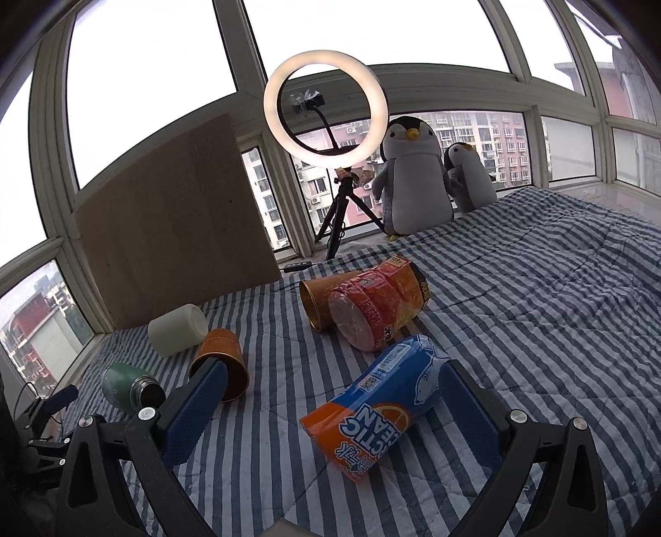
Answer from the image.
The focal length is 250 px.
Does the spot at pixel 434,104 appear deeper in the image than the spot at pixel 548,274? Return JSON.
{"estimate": true}
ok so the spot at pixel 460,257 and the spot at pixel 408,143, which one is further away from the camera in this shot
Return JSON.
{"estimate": "spot at pixel 408,143"}
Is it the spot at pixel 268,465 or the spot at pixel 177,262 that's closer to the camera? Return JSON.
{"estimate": "spot at pixel 268,465"}
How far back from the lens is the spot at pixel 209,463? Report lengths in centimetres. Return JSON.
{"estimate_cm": 19.3}
